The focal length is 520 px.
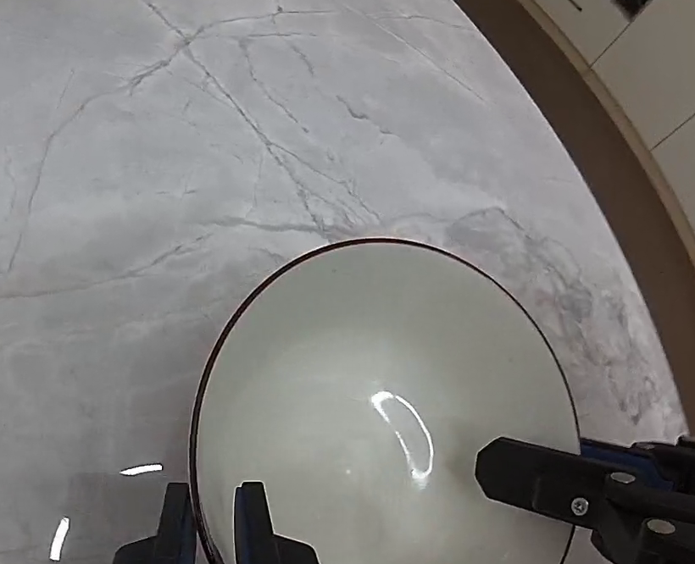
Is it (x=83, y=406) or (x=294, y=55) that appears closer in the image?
(x=83, y=406)

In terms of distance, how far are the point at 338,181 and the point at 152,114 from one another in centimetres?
7.9

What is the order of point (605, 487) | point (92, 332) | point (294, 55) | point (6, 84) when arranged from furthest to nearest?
point (294, 55)
point (6, 84)
point (92, 332)
point (605, 487)

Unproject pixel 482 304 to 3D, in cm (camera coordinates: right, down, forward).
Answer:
(4.4, 0.6, 16.7)

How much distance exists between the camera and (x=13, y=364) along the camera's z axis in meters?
0.135

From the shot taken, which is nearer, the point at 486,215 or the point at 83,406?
the point at 83,406

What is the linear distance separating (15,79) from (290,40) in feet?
0.429

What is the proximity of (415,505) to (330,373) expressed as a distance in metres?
0.052

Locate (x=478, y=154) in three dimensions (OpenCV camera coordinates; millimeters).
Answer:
(69, -66, 258)

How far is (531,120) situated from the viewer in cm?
29.7

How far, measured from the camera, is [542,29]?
2.112 metres

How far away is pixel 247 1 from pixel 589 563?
12.42 inches

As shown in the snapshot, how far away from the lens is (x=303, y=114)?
22.2 centimetres

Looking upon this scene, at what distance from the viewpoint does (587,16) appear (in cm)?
198.6

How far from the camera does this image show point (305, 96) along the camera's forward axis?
0.228m

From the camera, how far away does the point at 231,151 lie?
19.9cm

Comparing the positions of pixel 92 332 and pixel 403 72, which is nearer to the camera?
pixel 92 332

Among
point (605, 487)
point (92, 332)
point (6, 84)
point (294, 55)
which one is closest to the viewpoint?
point (605, 487)

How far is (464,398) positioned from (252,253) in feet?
0.287

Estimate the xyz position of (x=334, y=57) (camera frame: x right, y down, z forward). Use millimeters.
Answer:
(-1, -114, 249)

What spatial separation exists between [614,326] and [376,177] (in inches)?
5.76

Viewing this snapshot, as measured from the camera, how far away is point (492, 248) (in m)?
0.232

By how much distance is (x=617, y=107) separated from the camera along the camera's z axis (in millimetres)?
2033
